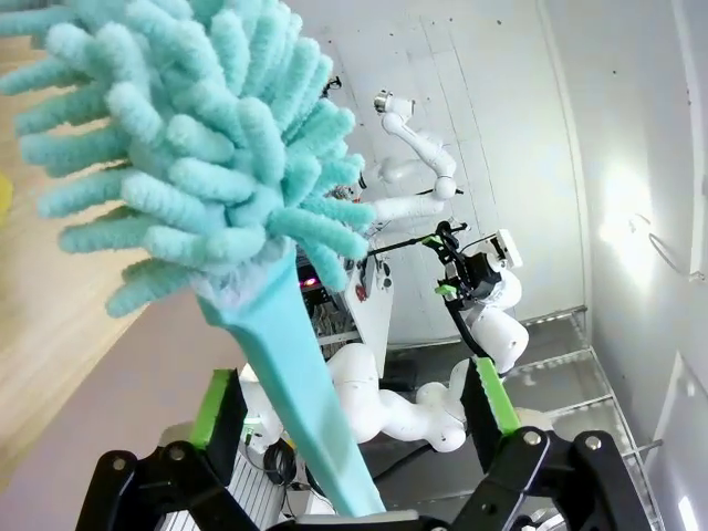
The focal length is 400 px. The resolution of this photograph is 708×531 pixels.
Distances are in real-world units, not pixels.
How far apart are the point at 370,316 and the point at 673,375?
7.314ft

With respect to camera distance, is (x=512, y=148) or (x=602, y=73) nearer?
(x=602, y=73)

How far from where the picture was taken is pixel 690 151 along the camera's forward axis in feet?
5.207

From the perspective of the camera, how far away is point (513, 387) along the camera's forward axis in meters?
3.401

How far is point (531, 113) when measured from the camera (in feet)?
10.055

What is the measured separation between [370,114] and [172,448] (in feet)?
11.108

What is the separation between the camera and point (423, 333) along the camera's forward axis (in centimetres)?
422.3

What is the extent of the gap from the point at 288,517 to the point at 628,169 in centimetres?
298.0

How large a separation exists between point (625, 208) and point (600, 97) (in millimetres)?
877

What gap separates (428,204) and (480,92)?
180.0 cm

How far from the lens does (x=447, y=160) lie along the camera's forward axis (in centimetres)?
175.8

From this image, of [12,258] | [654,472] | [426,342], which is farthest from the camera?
[426,342]

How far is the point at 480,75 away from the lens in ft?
9.664

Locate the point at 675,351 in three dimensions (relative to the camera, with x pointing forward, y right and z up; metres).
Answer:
(2.132, 2.230, -0.556)

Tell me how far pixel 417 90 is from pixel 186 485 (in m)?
3.398

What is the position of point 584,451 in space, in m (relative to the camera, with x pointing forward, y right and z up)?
(0.082, 0.058, -0.045)

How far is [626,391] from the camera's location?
2.983 meters

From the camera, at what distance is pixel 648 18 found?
4.888 ft

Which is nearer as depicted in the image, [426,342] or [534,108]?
[534,108]

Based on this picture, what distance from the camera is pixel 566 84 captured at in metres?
2.942

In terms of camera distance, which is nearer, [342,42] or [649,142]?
[649,142]

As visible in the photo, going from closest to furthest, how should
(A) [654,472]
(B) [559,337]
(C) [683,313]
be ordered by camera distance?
(C) [683,313] < (A) [654,472] < (B) [559,337]

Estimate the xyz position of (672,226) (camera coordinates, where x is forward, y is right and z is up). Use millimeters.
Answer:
(1990, 2020, 289)
